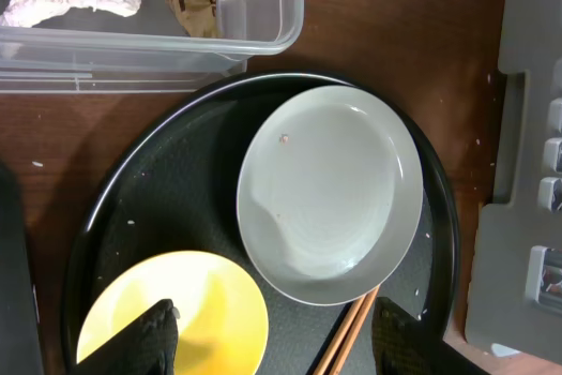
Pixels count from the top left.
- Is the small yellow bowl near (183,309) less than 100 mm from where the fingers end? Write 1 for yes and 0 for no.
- 0
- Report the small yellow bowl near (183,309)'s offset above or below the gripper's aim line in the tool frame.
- Down: 124 mm
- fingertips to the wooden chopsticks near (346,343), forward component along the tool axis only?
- Around 165 mm
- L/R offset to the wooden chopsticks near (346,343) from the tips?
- Right: 67 mm
